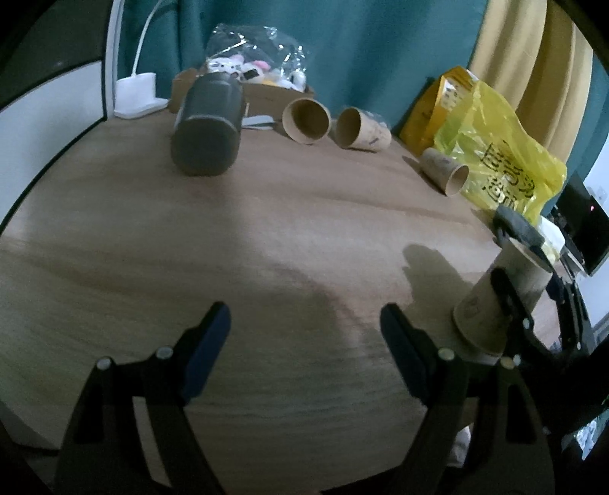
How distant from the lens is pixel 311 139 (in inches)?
13.24

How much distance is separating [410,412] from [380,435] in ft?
0.090

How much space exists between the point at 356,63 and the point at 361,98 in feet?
0.306

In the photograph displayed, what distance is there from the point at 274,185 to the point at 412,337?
0.647 ft

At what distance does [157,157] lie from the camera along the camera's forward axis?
0.737ft

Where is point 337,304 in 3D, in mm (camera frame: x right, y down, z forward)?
(25, 40, 158)

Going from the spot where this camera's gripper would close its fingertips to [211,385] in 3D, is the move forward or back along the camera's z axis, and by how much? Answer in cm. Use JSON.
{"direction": "back", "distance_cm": 2.9}

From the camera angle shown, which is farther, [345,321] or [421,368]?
[345,321]

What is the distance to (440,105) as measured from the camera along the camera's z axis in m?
0.391

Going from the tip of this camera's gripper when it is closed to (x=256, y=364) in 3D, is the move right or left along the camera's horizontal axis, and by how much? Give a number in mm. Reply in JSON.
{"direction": "left", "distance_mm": 25}

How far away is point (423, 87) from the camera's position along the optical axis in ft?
1.341

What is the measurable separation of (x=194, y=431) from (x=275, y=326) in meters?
0.081

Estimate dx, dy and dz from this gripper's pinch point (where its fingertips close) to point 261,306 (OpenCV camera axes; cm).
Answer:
(-2.6, 0.3, 1.2)

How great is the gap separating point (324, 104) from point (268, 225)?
44.2cm

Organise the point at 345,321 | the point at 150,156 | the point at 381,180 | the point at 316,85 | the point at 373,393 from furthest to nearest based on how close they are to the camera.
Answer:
the point at 316,85
the point at 381,180
the point at 150,156
the point at 345,321
the point at 373,393

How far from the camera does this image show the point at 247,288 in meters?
0.149

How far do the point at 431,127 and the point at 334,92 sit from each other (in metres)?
0.243

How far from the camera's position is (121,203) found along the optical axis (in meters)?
0.165

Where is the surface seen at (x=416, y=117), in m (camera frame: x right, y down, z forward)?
(0.282, -0.320, 0.459)

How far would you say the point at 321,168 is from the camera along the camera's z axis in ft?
0.945

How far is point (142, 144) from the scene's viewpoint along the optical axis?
238 mm

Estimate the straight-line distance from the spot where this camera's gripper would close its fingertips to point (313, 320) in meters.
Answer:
0.021

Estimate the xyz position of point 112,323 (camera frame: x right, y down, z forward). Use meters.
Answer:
(-0.116, 0.047, 0.102)

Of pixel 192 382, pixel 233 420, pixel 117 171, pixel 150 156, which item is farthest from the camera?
pixel 150 156

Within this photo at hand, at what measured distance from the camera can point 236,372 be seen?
0.362 feet

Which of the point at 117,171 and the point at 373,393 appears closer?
the point at 373,393
